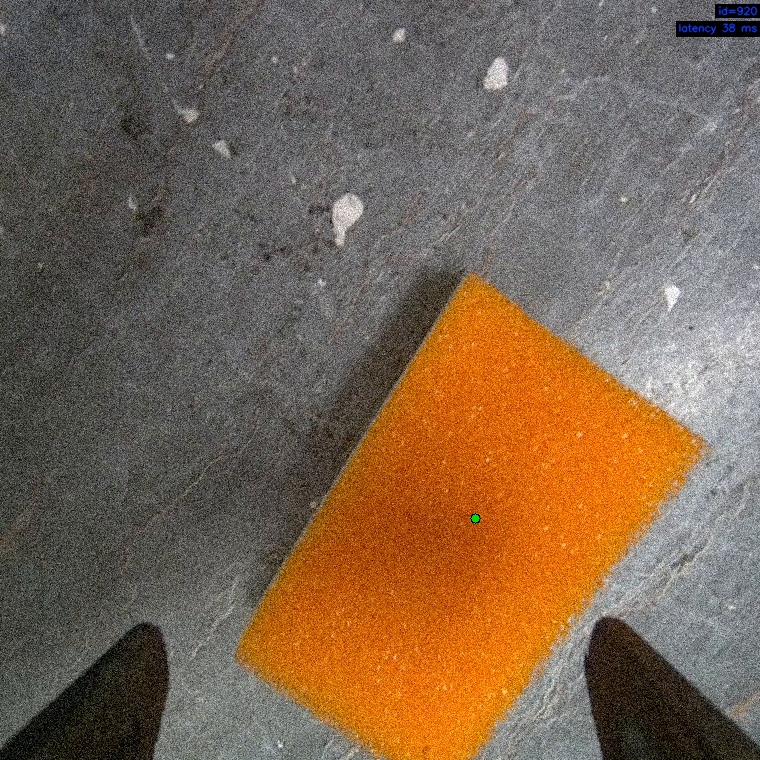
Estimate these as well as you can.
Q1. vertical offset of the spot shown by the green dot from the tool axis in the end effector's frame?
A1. Up: 0.2 cm

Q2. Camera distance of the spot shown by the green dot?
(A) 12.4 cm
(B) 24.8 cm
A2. (A) 12.4 cm

